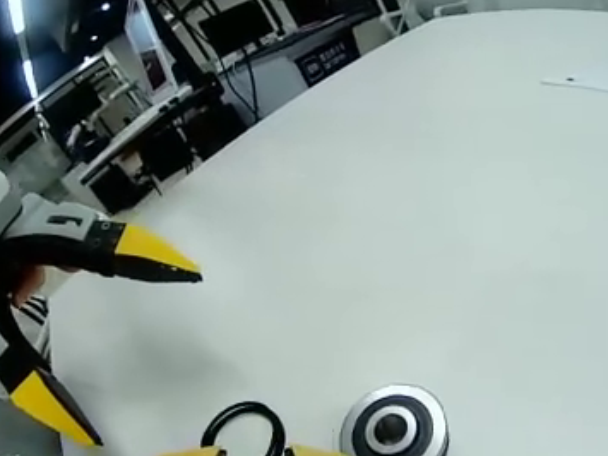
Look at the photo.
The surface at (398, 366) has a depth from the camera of 15.9 cm.
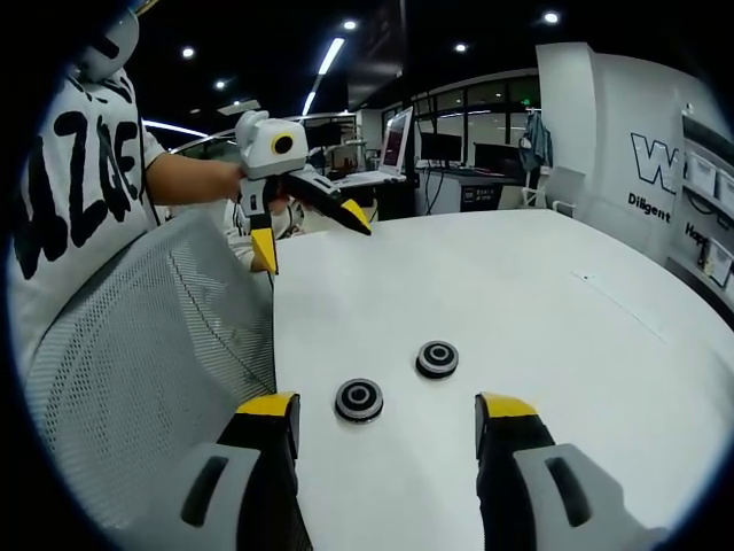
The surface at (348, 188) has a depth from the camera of 70.4 cm.
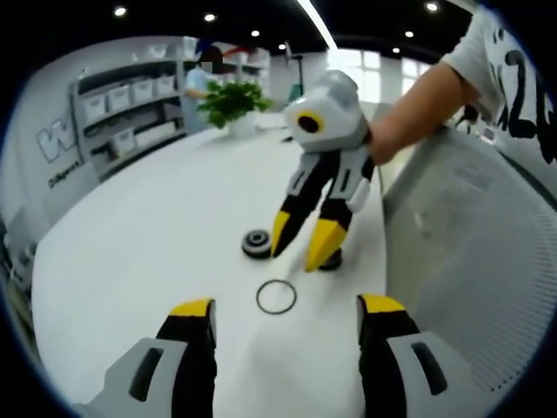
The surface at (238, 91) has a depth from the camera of 67.8 cm.
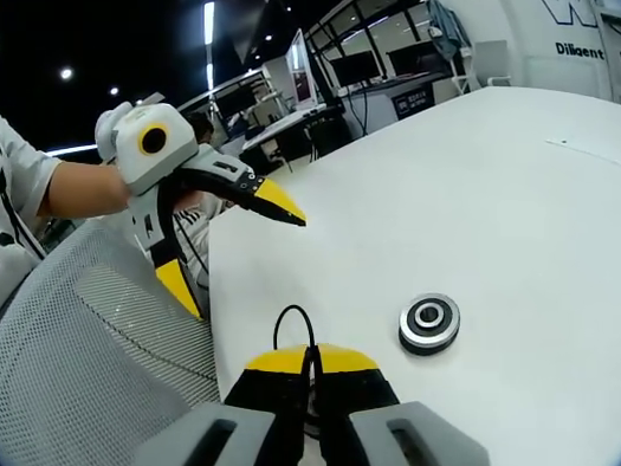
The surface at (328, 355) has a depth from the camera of 9.6 cm.
